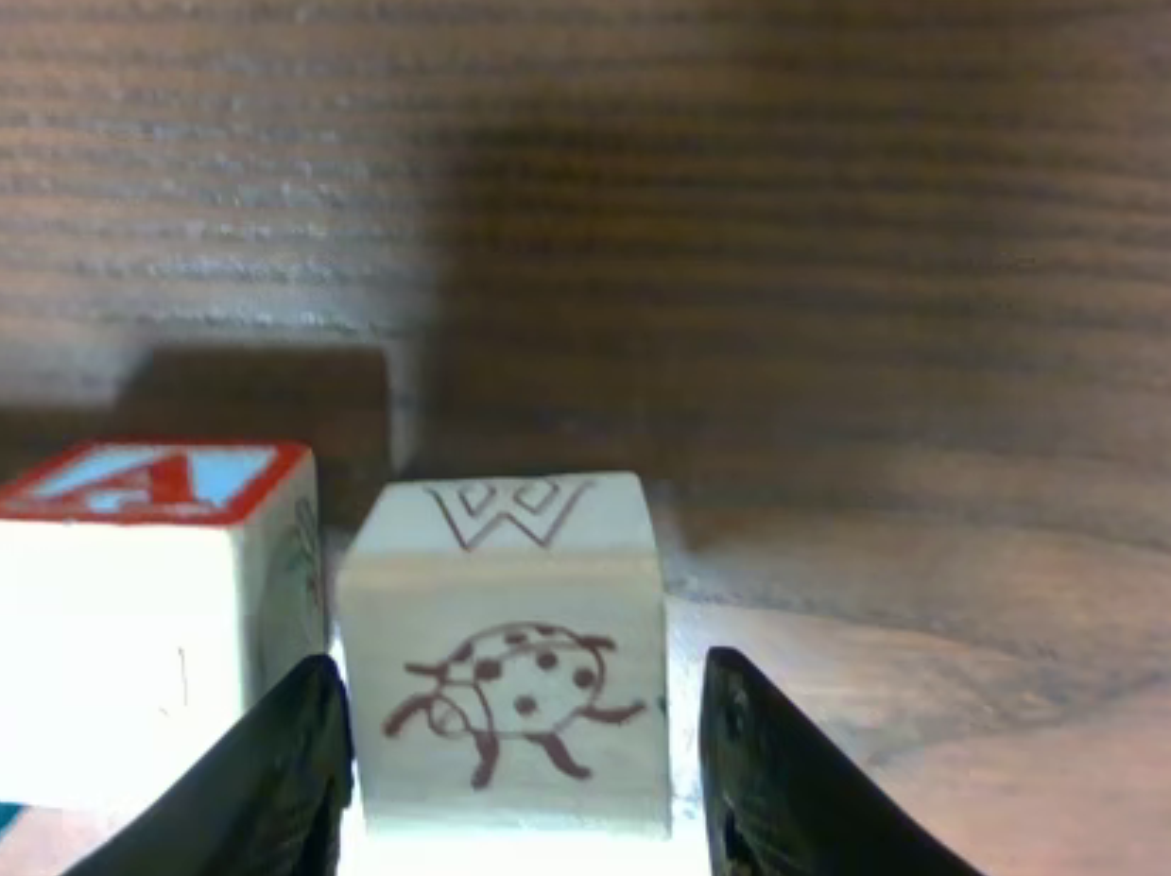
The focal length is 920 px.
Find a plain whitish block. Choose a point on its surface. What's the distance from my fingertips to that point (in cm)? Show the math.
Where the fingertips would meet: pixel (505, 733), depth ≈ 9.5 cm
Plain whitish block: pixel (500, 582), depth ≈ 8.6 cm
Forward = object depth − fingertip depth = 8.6 − 9.5 = -0.9 cm
Right of the fingertips ≈ 0.0 cm
Down from the fingertips ≈ -1.7 cm
Total distance = √(forward² + right² + down²) = √((-0.9)² + 0.0² + (-1.7)²) = 1.9 cm
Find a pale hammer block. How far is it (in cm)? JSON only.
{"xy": [134, 559], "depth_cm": 8.6}
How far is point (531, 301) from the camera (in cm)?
10.9
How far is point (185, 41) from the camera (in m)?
0.105
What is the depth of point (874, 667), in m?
0.116
